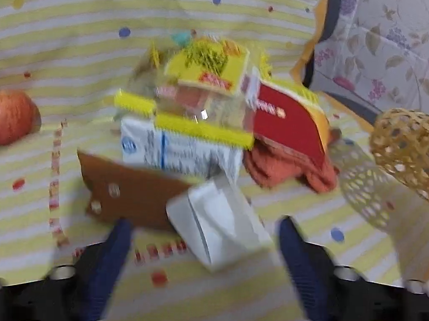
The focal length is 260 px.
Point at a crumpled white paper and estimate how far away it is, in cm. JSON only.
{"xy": [222, 222], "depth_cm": 17.1}
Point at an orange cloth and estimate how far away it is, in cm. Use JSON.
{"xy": [289, 168], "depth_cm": 22.4}
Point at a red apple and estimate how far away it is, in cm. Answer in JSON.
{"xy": [5, 117], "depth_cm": 23.5}
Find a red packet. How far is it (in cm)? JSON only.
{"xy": [285, 122], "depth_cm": 23.2}
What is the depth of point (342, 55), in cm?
60.3
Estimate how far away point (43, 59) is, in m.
0.258
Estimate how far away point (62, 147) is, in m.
0.250
